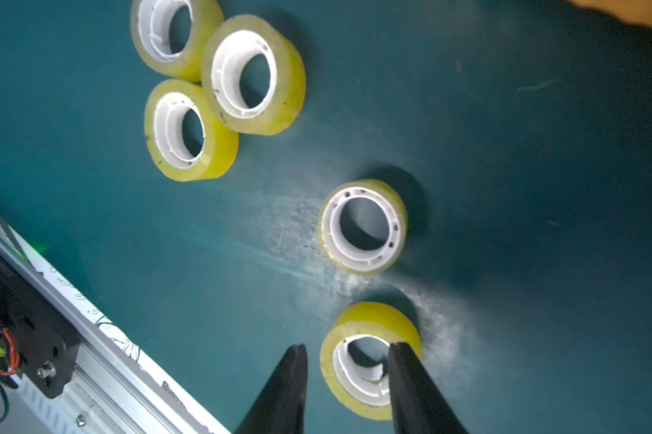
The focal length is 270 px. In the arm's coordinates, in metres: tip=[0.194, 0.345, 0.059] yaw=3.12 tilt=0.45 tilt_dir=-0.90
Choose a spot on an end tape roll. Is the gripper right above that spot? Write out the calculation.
End tape roll: pixel (367, 319)
Spot straight below the gripper: (361, 325)
Error right in the image ≈ 0.003 m
Error up in the image ≈ 0.003 m
Image right, in the arm's axes = (cos(yaw), sin(yaw)) = (cos(3.12), sin(3.12)) = (-1.000, 0.022)
Image up, in the arm's axes = (-sin(yaw), cos(yaw)) = (-0.022, -1.000)
Move = error right × image right + error up × image up = 0.003 × (-1.000, 0.022) + 0.003 × (-0.022, -1.000) = (-0.003, -0.003) m
Goal = tip + move = (0.194, 0.345) + (-0.003, -0.003) = (0.191, 0.342) m
Length of the move = √((-0.003)² + (-0.003)²) = 0.004 m
Lined up (within 0.02 m)? 0.004 < 0.02, so yes
